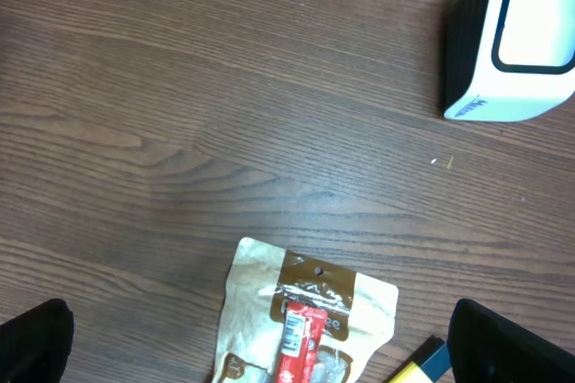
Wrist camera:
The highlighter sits 29.1 centimeters from the gripper's fingertips.
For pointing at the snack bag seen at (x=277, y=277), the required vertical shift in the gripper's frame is down.
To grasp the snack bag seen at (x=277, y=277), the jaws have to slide right.
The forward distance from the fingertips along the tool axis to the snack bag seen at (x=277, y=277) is 18.1 centimeters.
